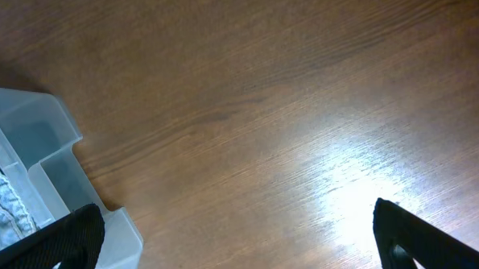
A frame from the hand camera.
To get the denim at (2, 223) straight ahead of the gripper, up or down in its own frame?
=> down
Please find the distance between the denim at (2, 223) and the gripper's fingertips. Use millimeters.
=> 257
